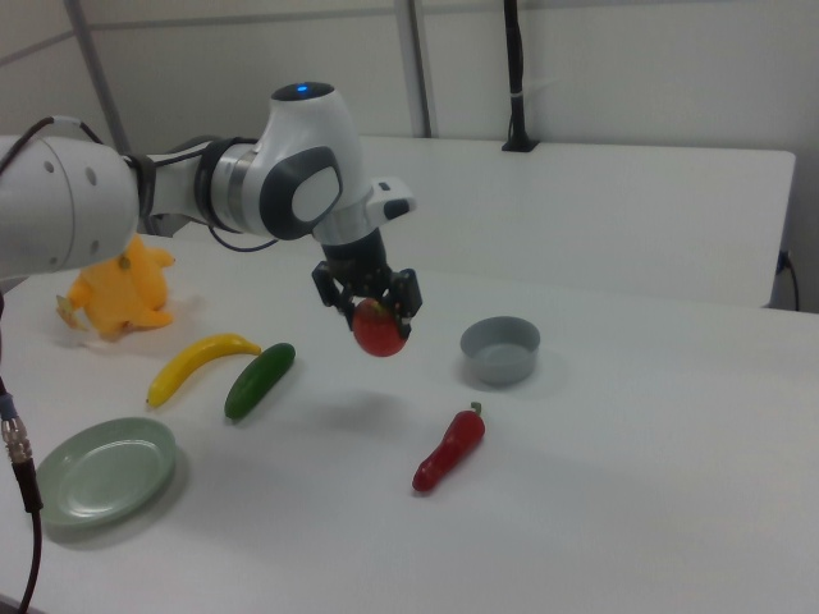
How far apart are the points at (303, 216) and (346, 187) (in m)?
0.087
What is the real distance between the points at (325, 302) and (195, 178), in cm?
27.4
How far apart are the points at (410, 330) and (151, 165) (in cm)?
39.0
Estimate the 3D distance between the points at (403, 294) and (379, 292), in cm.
3.4
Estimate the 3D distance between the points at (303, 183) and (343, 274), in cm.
18.0
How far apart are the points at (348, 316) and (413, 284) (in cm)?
11.9
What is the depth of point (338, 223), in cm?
88.9
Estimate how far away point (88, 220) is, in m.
0.603
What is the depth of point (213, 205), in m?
0.822
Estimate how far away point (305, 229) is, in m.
0.821
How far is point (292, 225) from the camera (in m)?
0.801
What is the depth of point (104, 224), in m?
0.616
